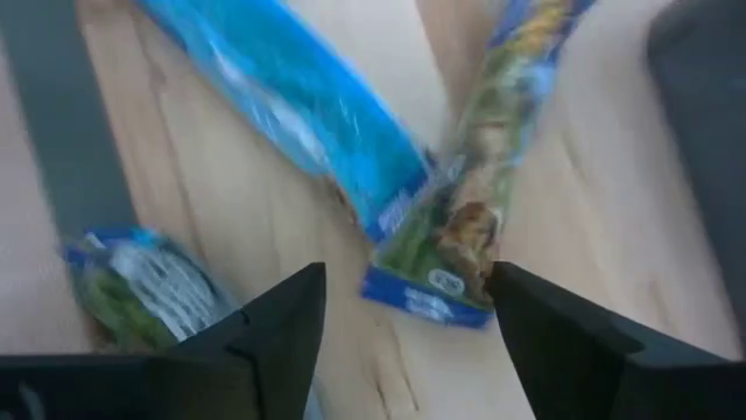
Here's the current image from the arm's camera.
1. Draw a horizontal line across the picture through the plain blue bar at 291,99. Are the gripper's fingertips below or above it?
Below
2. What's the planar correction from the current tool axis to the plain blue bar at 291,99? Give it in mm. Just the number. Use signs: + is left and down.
(+35, -48)
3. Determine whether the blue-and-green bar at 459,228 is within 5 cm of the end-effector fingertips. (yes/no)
Yes
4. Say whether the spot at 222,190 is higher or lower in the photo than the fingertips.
Higher
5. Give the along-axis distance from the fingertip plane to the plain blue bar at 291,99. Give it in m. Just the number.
0.022
